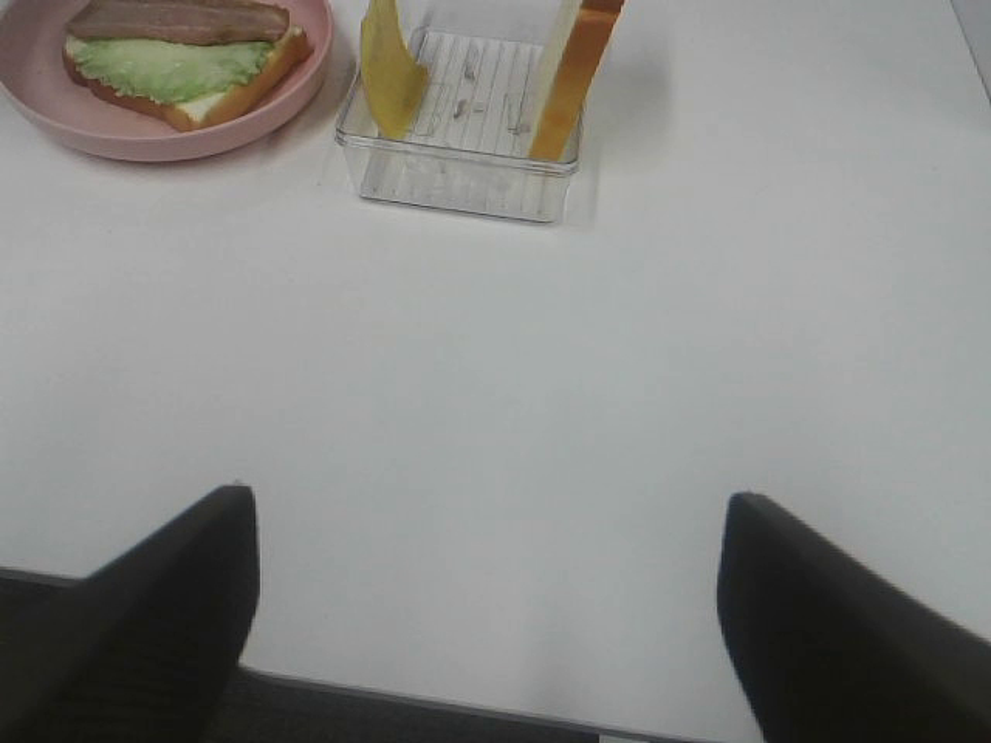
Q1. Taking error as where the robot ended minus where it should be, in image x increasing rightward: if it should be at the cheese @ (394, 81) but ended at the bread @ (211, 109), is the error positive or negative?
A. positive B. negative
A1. B. negative

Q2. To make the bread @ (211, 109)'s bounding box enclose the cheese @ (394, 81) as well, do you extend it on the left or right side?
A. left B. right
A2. B. right

